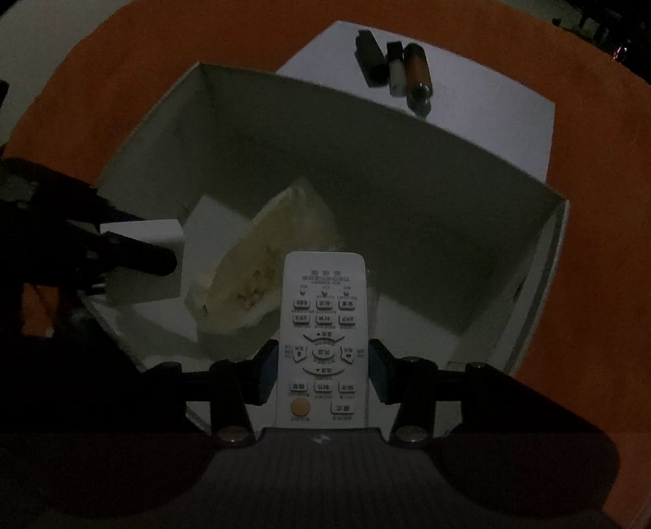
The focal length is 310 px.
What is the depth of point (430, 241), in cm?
29.4
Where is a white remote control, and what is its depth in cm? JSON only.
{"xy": [322, 386], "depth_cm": 14.1}
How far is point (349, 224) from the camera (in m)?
0.308
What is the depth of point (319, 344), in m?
0.149
